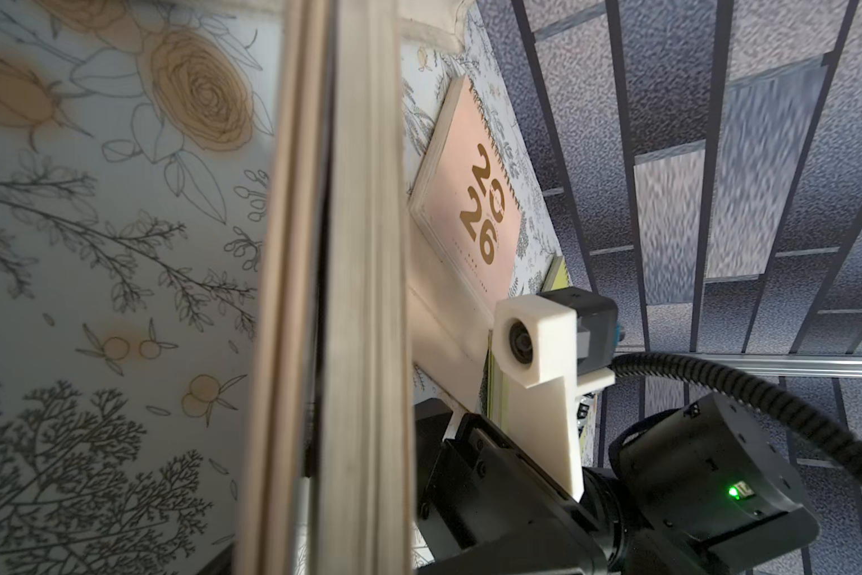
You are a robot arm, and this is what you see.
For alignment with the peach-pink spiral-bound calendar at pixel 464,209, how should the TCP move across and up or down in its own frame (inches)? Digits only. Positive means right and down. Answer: [0.7, -1.4]
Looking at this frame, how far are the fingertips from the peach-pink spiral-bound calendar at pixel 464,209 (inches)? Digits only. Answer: 9.8
